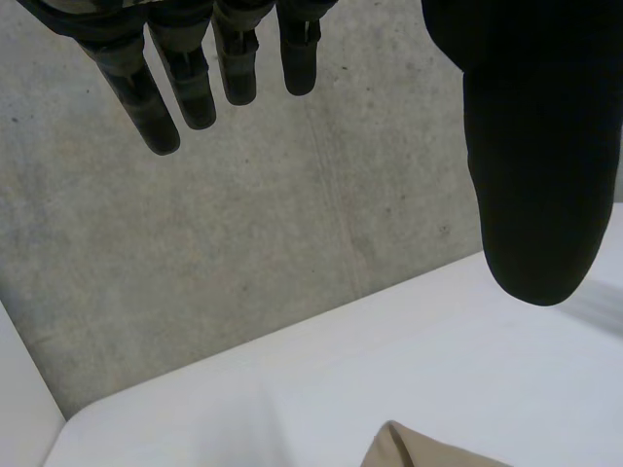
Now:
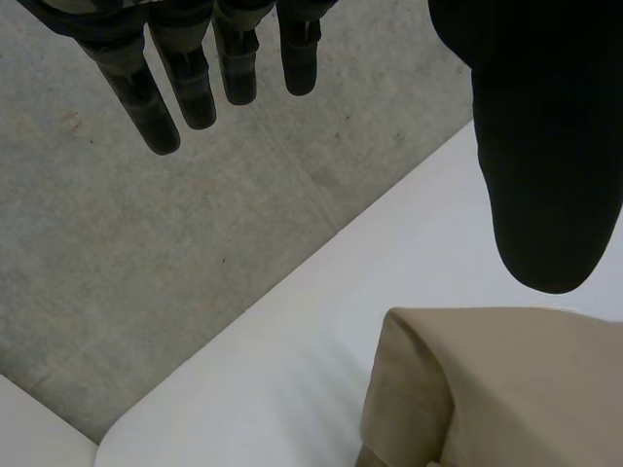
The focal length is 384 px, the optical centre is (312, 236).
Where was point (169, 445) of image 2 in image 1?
[134, 449]
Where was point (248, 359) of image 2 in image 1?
[236, 392]
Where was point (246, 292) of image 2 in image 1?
[254, 325]
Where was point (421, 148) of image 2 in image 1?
[462, 247]
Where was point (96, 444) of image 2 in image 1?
[65, 419]
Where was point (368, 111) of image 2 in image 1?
[424, 197]
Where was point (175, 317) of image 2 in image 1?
[182, 325]
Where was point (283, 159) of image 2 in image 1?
[332, 215]
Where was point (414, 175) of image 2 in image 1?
[447, 270]
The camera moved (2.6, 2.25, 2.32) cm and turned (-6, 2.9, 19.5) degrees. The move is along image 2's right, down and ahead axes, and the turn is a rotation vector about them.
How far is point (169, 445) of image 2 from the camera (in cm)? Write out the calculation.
Same point in image 1: (134, 449)
Lens distortion: small
With the camera's turn undone = (134, 449) rotated by (6, -2.9, -19.5) degrees = (194, 451)
Shift in x = 194 - 169 = 25 px
Pixels from centre = 194 - 312 = -118 px
Depth = (focal length · move right - pixels from centre · move ahead) / shift = (384 · 2.6 - (-118) · 2.32) / 25 = (998.4 - (-273.76)) / 25 = 1272.16 / 25 = 50.9 cm
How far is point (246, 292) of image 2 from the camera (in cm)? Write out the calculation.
Same point in image 1: (254, 325)
Lens distortion: small
With the camera's turn undone = (254, 325) rotated by (6, -2.9, -19.5) degrees = (262, 302)
Shift in x = 262 - 246 = 16 px
Pixels from centre = 262 - 312 = -50 px
Depth = (focal length · move right - pixels from centre · move ahead) / shift = (384 · 2.6 - (-50) · 2.32) / 16 = (998.4 - (-116)) / 16 = 1114.4 / 16 = 69.7 cm
